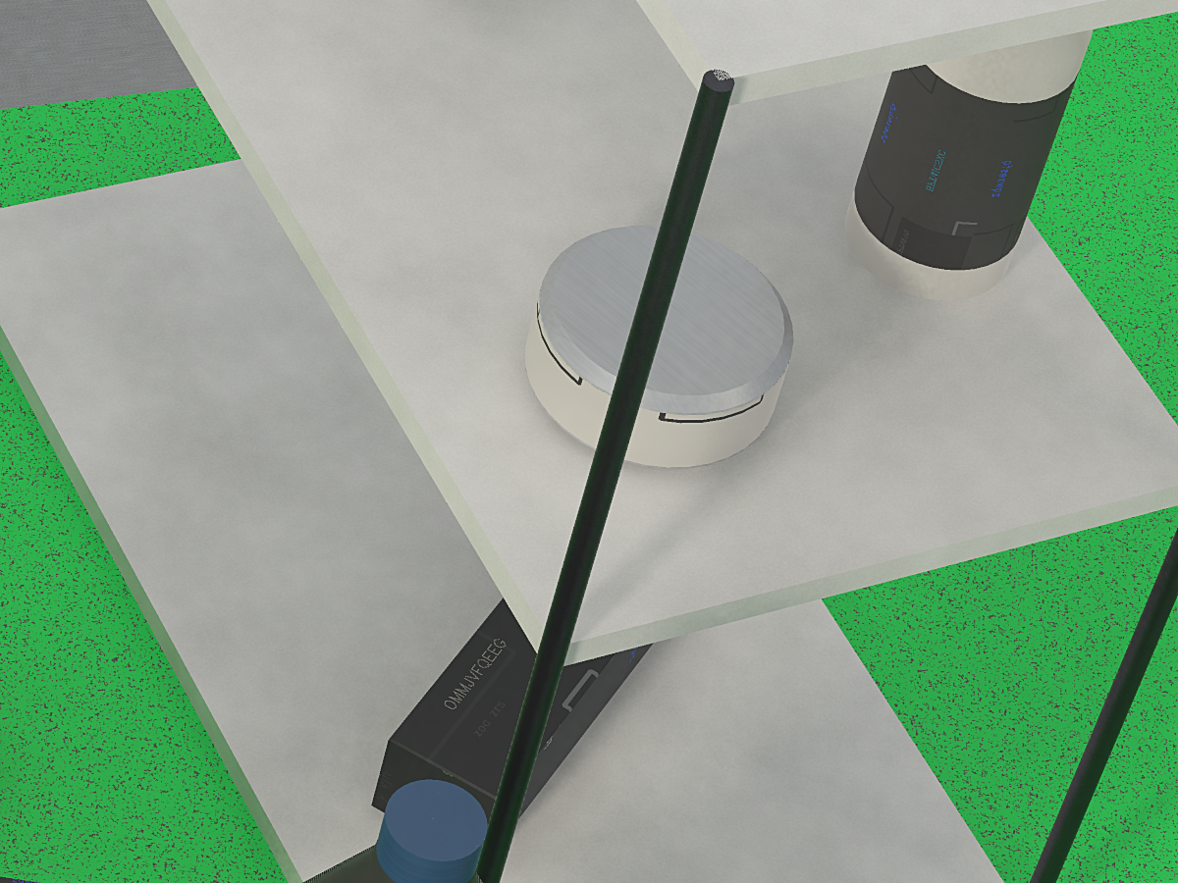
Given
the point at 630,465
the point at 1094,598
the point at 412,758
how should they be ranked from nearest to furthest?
1. the point at 630,465
2. the point at 412,758
3. the point at 1094,598

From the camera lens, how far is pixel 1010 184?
168.0 cm

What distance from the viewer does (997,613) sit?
77.85 inches

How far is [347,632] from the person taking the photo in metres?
1.890

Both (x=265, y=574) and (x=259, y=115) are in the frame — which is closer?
(x=259, y=115)

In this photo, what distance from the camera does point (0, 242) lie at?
78.50 inches

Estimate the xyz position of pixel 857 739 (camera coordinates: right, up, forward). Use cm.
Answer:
(10.2, -11.3, 190.3)

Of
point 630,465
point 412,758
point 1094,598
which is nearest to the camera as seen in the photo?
point 630,465

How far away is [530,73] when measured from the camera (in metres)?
1.754

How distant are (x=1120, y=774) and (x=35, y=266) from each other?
47.2cm

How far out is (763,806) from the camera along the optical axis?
1.871 metres

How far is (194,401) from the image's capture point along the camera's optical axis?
195.5 centimetres

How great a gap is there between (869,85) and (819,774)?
273 millimetres

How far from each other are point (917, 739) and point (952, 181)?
0.320m

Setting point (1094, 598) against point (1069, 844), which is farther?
point (1094, 598)

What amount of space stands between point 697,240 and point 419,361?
10.1 centimetres

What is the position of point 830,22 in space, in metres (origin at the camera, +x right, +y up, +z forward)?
(0.069, 0.119, 1.424)

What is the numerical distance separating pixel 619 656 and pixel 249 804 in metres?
0.149

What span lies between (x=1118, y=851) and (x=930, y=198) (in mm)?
337

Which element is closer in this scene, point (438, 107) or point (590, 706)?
point (438, 107)

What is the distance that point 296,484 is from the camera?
1.936 meters

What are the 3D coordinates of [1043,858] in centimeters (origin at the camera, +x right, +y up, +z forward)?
(16.6, -15.3, 183.0)

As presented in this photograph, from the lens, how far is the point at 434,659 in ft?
6.197
